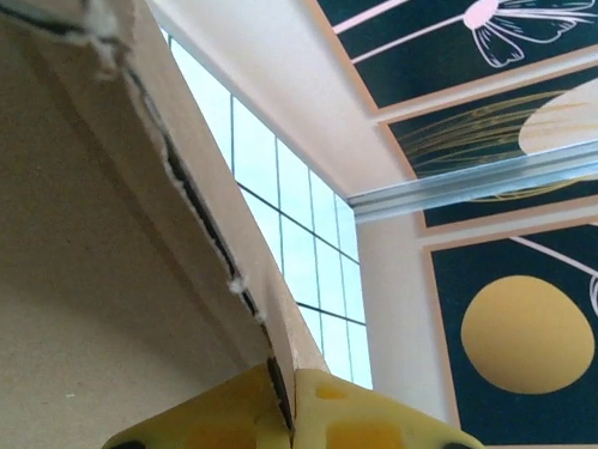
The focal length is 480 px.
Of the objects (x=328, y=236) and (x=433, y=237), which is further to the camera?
(x=433, y=237)

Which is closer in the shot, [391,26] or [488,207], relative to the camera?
[391,26]

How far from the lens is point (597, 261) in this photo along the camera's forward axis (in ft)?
2.373

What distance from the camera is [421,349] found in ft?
2.563

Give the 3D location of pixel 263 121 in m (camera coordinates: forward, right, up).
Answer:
(0.549, -0.042, 0.120)

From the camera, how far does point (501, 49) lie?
51.7 centimetres

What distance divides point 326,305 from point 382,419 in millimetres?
552

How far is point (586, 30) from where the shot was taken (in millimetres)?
499

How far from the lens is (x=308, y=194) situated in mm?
638

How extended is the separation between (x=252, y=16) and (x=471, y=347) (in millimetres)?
592

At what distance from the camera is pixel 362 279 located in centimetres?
80.7

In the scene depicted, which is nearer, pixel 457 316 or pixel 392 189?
pixel 457 316

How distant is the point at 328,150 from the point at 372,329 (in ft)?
0.998

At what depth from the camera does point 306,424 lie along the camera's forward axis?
70mm

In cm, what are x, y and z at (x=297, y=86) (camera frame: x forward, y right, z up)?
(54.7, -0.2, 16.0)

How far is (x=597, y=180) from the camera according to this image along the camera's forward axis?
0.753 meters

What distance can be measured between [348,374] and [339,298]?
0.334 feet
